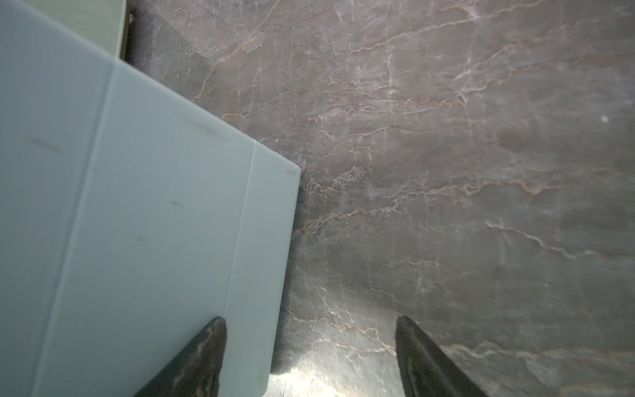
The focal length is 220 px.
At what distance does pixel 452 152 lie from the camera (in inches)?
4.58

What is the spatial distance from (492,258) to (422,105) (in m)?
0.082

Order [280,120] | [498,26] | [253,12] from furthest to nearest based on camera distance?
1. [253,12]
2. [280,120]
3. [498,26]

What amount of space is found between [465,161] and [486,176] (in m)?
0.011

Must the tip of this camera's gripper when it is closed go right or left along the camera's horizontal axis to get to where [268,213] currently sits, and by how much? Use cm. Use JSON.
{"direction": "left", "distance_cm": 2.4}

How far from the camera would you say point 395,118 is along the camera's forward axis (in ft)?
0.437

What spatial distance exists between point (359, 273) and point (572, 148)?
10.9 cm

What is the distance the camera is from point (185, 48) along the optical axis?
0.867 feet

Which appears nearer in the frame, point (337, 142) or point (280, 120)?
point (337, 142)

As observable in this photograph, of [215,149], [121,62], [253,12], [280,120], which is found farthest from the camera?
[253,12]

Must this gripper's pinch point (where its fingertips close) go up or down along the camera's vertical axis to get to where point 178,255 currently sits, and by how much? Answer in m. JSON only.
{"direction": "up", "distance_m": 0.032}

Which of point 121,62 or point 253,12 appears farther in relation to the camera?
point 253,12

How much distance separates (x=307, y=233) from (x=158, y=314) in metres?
0.090

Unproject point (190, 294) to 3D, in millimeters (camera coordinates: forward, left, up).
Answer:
(81, 44, -33)

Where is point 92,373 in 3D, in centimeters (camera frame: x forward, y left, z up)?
(6.1, 6.0, -4.5)

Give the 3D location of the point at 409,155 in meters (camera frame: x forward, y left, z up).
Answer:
(0.126, -0.056, 0.022)

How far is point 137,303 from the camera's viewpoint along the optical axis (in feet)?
0.223

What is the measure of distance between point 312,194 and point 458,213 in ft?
0.274

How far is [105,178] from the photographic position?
62mm

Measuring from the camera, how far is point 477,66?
0.384 feet

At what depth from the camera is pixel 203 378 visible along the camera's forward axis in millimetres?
77

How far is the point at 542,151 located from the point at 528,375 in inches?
3.50

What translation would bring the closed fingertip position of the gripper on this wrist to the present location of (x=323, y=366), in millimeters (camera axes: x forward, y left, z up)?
(34, -7, -41)

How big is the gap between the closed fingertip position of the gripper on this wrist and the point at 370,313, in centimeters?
4.3

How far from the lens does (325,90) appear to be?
0.160 m

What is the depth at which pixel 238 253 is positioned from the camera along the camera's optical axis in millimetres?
101

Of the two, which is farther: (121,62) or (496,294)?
(496,294)
